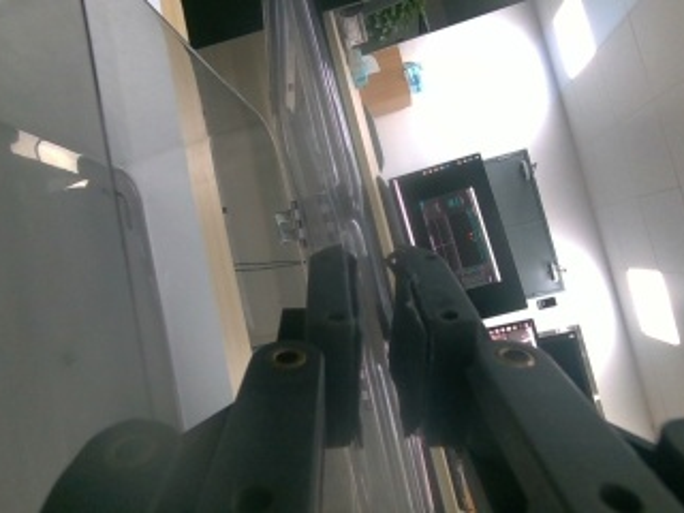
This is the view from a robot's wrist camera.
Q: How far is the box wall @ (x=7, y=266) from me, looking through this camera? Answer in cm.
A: 19.3 centimetres
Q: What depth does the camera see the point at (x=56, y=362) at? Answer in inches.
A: 8.0 inches
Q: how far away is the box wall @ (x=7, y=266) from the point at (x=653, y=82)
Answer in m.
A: 3.466 metres
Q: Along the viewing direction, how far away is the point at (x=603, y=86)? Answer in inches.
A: 129.8 inches
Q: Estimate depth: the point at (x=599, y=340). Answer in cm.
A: 384.4 centimetres
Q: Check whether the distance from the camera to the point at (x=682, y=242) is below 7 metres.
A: yep
